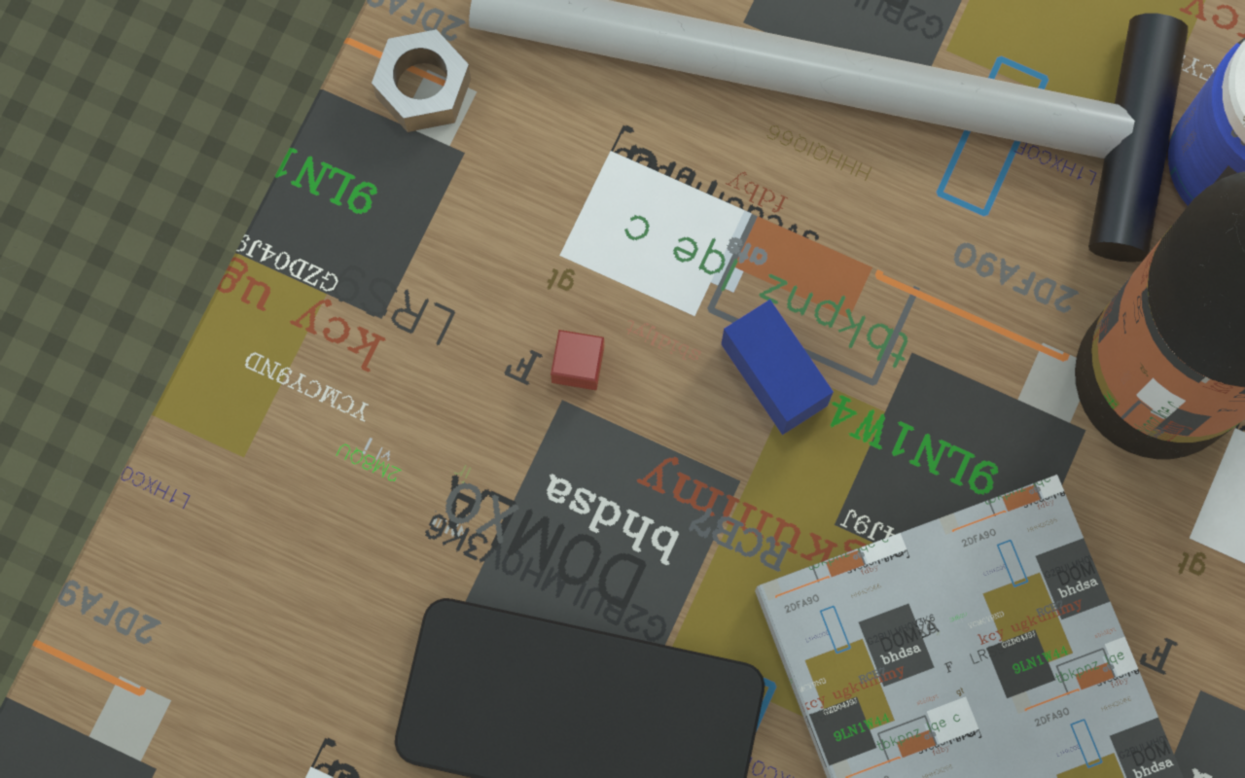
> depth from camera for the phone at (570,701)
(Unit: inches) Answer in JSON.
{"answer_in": 40.2}
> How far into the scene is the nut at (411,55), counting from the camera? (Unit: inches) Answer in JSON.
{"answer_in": 42.5}
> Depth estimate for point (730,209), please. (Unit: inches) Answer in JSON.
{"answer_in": 42.4}
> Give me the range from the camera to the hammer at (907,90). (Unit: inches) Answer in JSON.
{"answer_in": 41.9}
